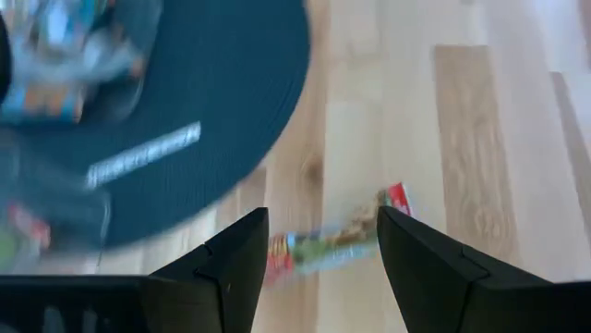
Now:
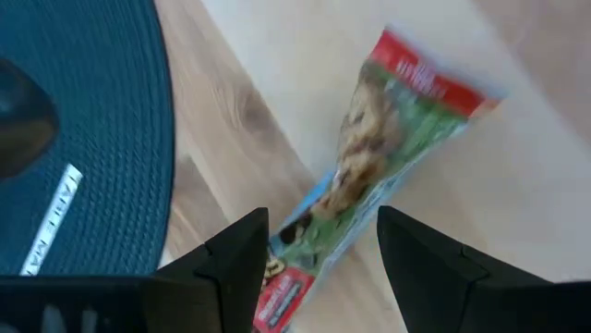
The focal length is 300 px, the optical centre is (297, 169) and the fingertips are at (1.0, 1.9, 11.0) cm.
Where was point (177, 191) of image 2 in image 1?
[247, 181]
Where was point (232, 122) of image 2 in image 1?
[300, 169]
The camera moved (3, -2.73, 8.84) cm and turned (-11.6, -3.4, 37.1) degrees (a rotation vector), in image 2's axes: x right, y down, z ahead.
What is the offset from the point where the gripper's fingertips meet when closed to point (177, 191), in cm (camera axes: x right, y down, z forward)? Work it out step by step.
In image 1: (247, 181)
Lens distortion: small
Without the rotation = (247, 181) rotated by (11.6, 3.4, -37.1) degrees = (262, 146)
Disparity in x = 262 − 177 = 85 px
Pixels from centre = 262 − 297 = -35 px
Depth = (focal length × move right − pixels from centre × move ahead) ÷ disparity = (300 × 3 − (-35) × 8.84) ÷ 85 = (900 − (-309.4)) ÷ 85 = 1209.4 ÷ 85 = 14.2 cm
Right of the camera = (x − centre x) × depth ÷ focal length = (177 − 297) × 14.2 ÷ 300 = -5.7 cm
Down from the camera = (y − centre y) × depth ÷ focal length = (191 − 169) × 14.2 ÷ 300 = 1.0 cm
From the fingertips = (right, down, depth) − fingertips = (-5.7, 1.0, 14.2) − (1.0, 1.9, 11.0) = (-6.7, -0.9, 3.2) cm
Between the fingers? no
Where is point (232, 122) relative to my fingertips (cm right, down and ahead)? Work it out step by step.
In image 1: (300, 169)
Lens distortion: small
Without the rotation = (300, 169) rotated by (11.6, 3.4, -37.1) degrees = (297, 104)
Disparity in x = 297 − 232 = 65 px
Pixels from centre = 297 − 297 = 0 px
Depth = (focal length × move right − pixels from centre × move ahead) ÷ disparity = (300 × 3 − 0 × 8.84) ÷ 65 = (900 − 0) ÷ 65 = 900 ÷ 65 = 13.8 cm
Right of the camera = (x − centre x) × depth ÷ focal length = (232 − 297) × 13.8 ÷ 300 = -3.0 cm
Down from the camera = (y − centre y) × depth ÷ focal length = (122 − 169) × 13.8 ÷ 300 = -2.2 cm
From the fingertips = (right, down, depth) − fingertips = (-3.0, -2.2, 13.8) − (1.0, 1.9, 11.0) = (-4.0, -4.1, 2.8) cm
Between the fingers? no
